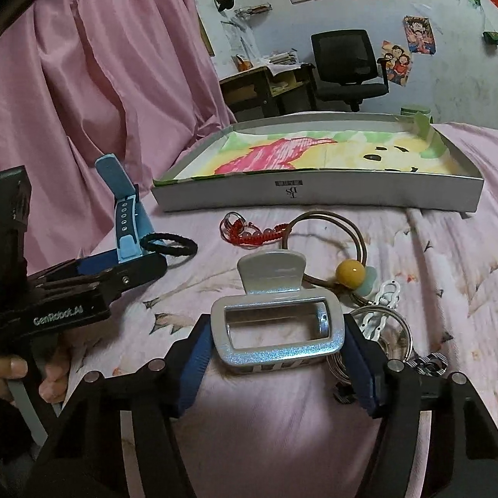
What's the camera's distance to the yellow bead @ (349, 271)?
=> Roughly 5 in from the viewpoint.
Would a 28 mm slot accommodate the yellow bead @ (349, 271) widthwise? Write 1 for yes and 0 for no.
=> 1
